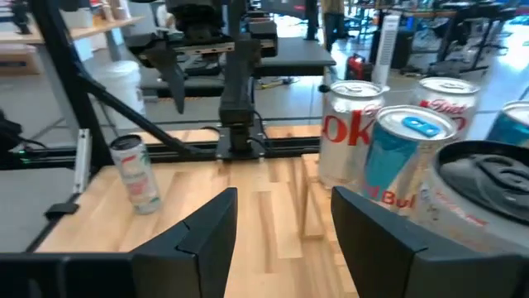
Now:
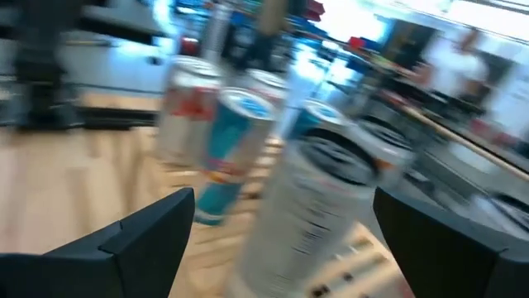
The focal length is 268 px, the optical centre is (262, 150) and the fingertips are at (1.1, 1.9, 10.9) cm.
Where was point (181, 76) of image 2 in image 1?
[337, 102]
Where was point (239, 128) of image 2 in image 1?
[403, 152]
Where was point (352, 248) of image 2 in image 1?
out of view
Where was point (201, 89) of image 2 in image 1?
[359, 112]
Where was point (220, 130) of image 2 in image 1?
[380, 155]
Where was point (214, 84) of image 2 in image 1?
[374, 105]
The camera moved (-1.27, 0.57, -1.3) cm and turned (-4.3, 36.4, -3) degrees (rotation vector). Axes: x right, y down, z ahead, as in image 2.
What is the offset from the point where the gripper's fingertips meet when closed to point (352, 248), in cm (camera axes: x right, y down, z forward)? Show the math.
In image 1: out of view, so can't triangulate
Estimated depth ≈ 32.7 cm
Right of the camera = (x − centre x) × depth ÷ focal length = (352 − 262) × 32.7 ÷ 268 = 11.0 cm
Down from the camera = (y − centre y) × depth ÷ focal length = (248 − 150) × 32.7 ÷ 268 = 12.0 cm
From the fingertips = (right, down, depth) − fingertips = (11.0, 12.0, 32.7) − (1.1, 1.9, 10.9) = (9.9, 10.1, 21.8) cm
If I closed now, would that point be between the fingertips? no
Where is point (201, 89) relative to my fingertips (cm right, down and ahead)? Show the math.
In image 1: (359, 112)
Lens distortion: small
Without the rotation = (359, 112) rotated by (4.3, -36.4, 3) degrees = (185, 92)
Parallax in x = 185 − 201 = -16 px
Pixels from centre = 185 − 262 = -77 px
Depth = (focal length × move right − pixels from centre × move ahead) ÷ parallax = (268 × (-1.27) − (-77) × (-1.3)) ÷ (-16) = (-340.36 − 100.1) ÷ (-16) = -440.46 ÷ (-16) = 27.5 cm
Right of the camera = (x − centre x) × depth ÷ focal length = (201 − 262) × 27.5 ÷ 268 = -6.3 cm
Down from the camera = (y − centre y) × depth ÷ focal length = (89 − 150) × 27.5 ÷ 268 = -6.3 cm
From the fingertips = (right, down, depth) − fingertips = (-6.3, -6.3, 27.5) − (1.1, 1.9, 10.9) = (-7.4, -8.2, 16.6) cm
If I closed now, would that point be between the fingertips? no
